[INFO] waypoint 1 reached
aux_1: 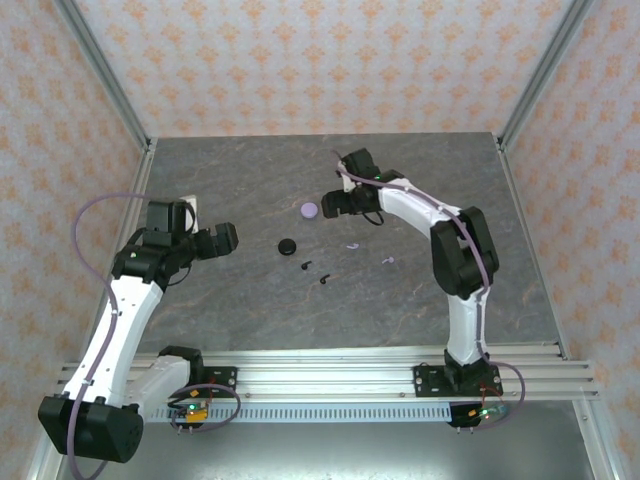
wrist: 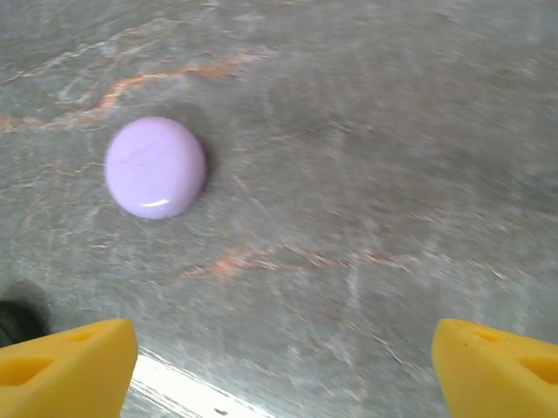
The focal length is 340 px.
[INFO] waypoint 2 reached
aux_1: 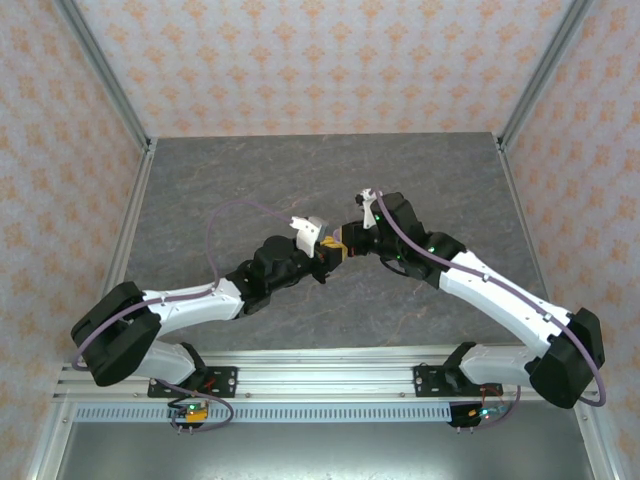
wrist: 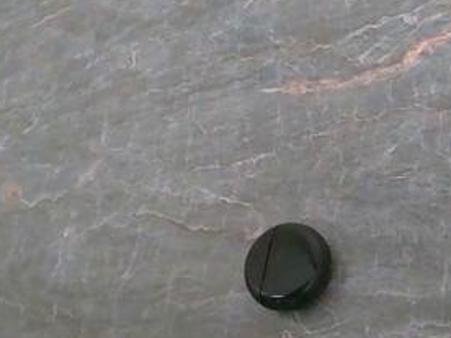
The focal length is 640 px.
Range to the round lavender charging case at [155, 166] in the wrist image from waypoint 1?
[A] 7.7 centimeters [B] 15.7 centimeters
[B]
